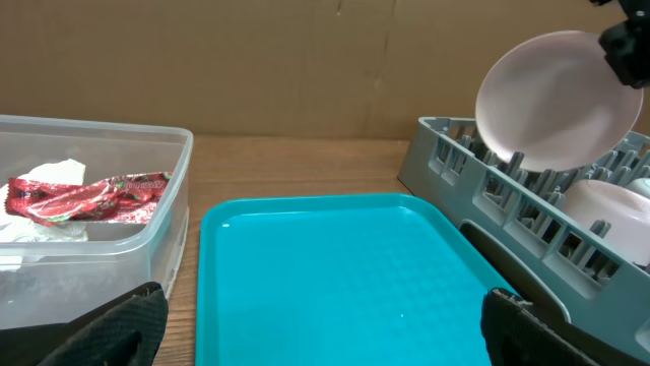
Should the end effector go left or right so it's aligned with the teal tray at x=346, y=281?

The teal tray at x=346, y=281 lies to the gripper's right.

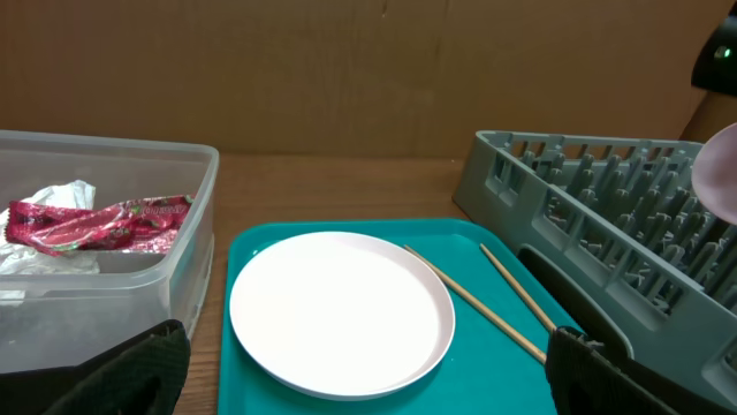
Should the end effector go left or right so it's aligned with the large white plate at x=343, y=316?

The large white plate at x=343, y=316 lies to the gripper's left.

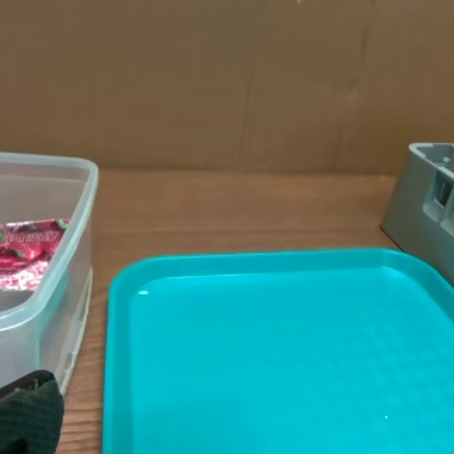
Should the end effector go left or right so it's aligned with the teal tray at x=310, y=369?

The teal tray at x=310, y=369 lies to the gripper's right.

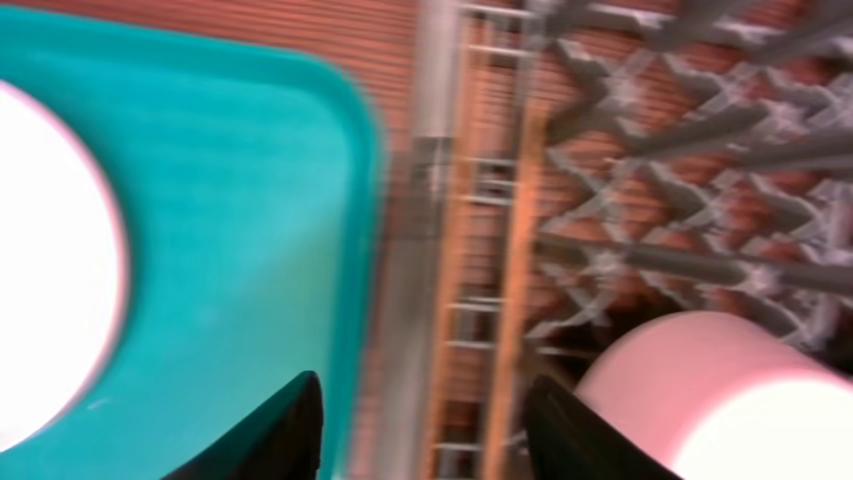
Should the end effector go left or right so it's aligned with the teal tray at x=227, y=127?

The teal tray at x=227, y=127 lies to the gripper's left.

